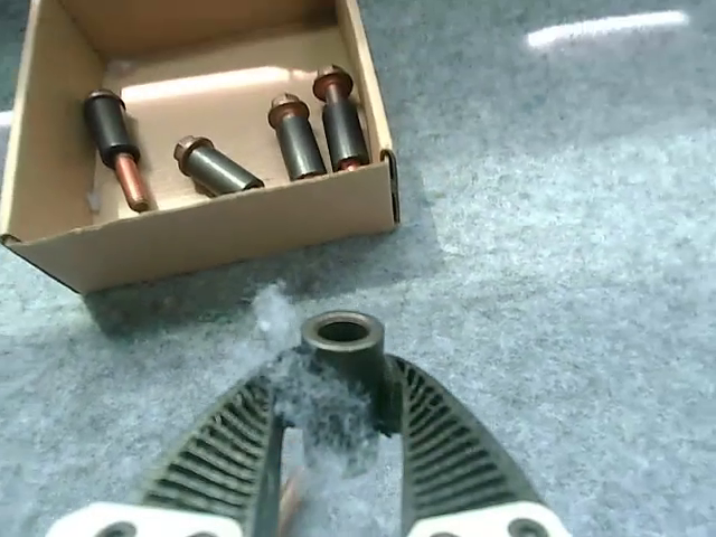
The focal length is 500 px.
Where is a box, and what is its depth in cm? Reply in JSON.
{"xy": [195, 67], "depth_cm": 28.5}
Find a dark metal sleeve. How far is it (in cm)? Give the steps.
Location: (341, 123)
Edges: (327, 137), (362, 130)
Size in the image = sqrt((362 - 327)^2 + (137 - 130)^2) = 36 px
Actual size ≈ 1.7 cm
Distance from the camera = focal length * actual size / size in the image = 500 * 1.7 / 36 = 23.6 cm
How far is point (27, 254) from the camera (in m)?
0.19
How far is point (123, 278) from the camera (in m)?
0.22
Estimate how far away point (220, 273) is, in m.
0.23
